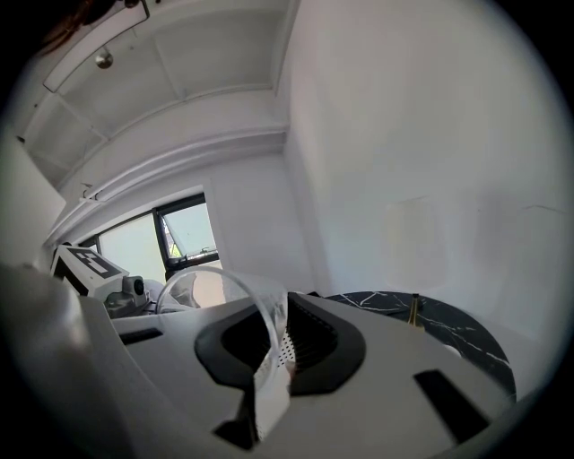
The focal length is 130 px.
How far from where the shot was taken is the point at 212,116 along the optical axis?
1.298m

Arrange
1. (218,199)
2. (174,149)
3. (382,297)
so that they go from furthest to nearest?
(218,199) → (174,149) → (382,297)

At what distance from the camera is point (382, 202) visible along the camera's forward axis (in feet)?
1.630

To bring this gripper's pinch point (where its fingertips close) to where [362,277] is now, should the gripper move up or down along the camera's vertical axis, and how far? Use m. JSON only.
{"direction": "down", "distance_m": 0.253}

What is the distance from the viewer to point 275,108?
4.220ft

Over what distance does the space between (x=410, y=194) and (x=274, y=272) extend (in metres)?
1.501

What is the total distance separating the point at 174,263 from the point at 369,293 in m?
2.113

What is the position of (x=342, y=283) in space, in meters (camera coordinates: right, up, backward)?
(0.443, -0.454, -1.005)

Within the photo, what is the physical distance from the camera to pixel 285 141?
1308 mm

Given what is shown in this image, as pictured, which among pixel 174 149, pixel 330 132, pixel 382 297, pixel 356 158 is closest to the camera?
pixel 382 297

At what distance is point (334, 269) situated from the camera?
108.8 centimetres

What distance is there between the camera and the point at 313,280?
5.499 feet

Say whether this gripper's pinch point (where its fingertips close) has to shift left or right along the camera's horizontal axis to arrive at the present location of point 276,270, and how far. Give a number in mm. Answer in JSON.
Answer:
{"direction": "left", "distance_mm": 119}

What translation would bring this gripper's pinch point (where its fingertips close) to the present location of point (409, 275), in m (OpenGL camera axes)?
(0.270, -0.051, -0.117)

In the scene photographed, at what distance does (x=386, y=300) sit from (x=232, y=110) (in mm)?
2271

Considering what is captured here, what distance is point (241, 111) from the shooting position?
4.475 feet

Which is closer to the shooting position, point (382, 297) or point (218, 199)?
point (382, 297)

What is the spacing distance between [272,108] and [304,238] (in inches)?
68.68

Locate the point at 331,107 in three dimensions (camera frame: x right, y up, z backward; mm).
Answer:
(235, 641, -561)

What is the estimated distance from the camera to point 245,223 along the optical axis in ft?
4.933

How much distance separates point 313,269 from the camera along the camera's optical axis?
1572mm

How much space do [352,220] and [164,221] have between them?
7.698 feet

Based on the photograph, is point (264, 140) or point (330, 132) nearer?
point (330, 132)

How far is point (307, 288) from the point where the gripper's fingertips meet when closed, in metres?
1.752

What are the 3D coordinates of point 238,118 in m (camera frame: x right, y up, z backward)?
(-0.605, 1.345, -1.356)

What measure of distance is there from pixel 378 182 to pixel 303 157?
74.5cm
